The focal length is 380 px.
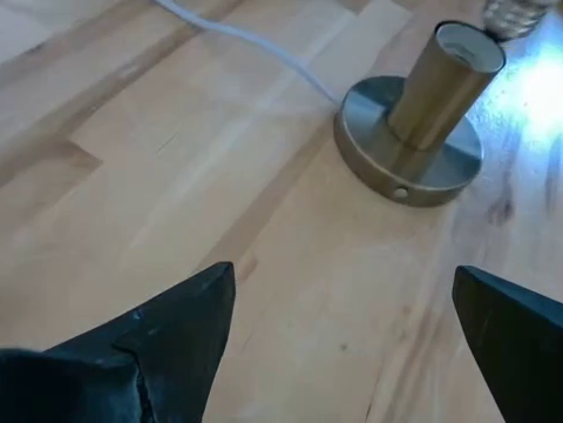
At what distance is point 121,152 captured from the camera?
8.12 inches

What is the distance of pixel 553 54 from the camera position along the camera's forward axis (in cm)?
37.2

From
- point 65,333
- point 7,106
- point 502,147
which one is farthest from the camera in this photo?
point 502,147

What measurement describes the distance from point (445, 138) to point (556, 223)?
10.7 cm

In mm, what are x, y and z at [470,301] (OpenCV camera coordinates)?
(48, 23, 93)

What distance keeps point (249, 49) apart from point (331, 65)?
6.2cm

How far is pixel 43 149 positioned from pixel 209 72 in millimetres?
110

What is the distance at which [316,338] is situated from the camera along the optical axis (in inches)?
6.92

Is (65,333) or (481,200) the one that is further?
(481,200)

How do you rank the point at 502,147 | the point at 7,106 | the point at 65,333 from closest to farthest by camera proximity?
the point at 65,333 → the point at 7,106 → the point at 502,147

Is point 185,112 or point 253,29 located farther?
point 253,29

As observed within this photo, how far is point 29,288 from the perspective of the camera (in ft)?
0.533

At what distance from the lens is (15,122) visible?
0.202 metres

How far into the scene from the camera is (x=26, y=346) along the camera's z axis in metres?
0.152

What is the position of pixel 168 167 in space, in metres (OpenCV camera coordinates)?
(-0.061, -0.024, 0.208)

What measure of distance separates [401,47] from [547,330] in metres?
0.304

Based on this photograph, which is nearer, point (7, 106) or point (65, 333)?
point (65, 333)

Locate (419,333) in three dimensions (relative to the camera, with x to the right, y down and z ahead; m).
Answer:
(0.070, 0.061, 0.187)

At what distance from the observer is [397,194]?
0.223 metres

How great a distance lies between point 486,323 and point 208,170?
0.161 metres

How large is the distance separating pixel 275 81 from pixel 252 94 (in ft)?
0.073

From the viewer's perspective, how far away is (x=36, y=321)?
0.157m

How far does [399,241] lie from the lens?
214 mm
